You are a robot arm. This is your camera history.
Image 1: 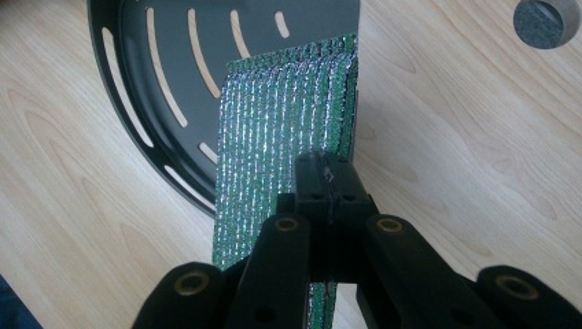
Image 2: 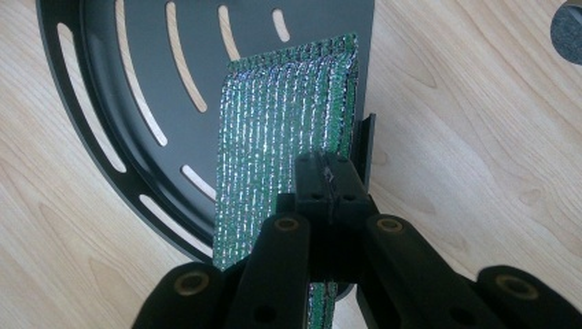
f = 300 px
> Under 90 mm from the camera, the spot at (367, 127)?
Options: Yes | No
No
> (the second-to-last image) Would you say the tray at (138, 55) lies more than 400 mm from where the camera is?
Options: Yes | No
No
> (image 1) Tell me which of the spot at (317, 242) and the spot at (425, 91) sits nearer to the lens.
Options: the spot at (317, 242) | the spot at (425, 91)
the spot at (317, 242)
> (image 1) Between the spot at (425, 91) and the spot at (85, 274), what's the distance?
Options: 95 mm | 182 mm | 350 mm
350 mm
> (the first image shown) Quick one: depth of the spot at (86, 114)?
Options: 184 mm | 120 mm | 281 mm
281 mm
